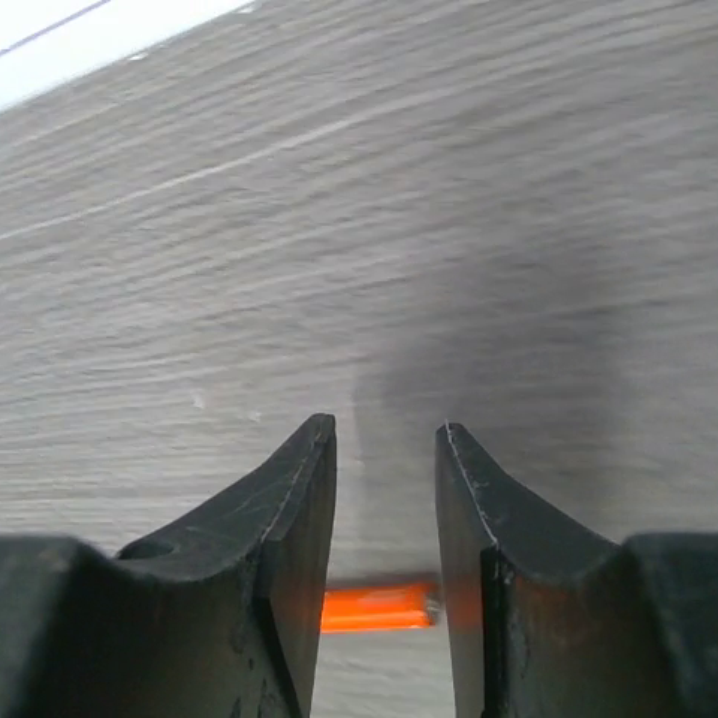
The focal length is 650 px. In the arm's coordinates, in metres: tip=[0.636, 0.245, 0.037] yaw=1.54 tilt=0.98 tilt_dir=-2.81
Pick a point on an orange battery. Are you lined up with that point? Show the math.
Orange battery: at (391, 606)
Spot straight below the gripper: (410, 429)
Offset right in the image ≈ -0.004 m
Offset up in the image ≈ -0.044 m
Image right, in the arm's axes = (cos(yaw), sin(yaw)) = (cos(1.54), sin(1.54)) = (0.031, 1.000)
Image up, in the arm's axes = (-sin(yaw), cos(yaw)) = (-1.000, 0.031)
Move = offset right * image right + offset up * image up = -0.004 * (0.031, 1.000) + (-0.044) * (-1.000, 0.031) = (0.044, -0.005) m
Goal = tip + move = (0.636, 0.245) + (0.044, -0.005) = (0.680, 0.240) m
Distance to move = sqrt(0.044^2 + (-0.005)^2) = 0.044 m
Lined up (within 0.02 m)? 0.044 >= 0.02, so no
